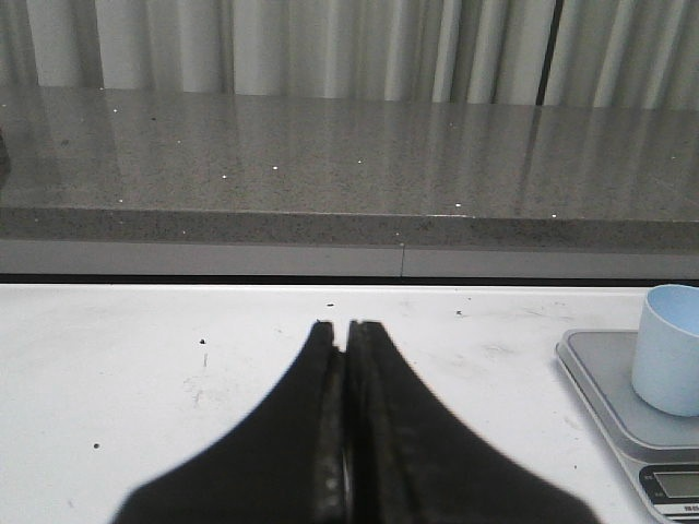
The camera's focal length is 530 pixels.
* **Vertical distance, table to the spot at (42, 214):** 9 centimetres
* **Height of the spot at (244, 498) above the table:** 29 centimetres
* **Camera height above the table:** 34 centimetres
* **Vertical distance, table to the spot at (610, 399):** 4 centimetres
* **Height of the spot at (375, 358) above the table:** 27 centimetres
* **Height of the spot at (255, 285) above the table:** 0 centimetres
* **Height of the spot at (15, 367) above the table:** 0 centimetres
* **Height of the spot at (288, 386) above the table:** 28 centimetres
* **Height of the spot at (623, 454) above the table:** 2 centimetres
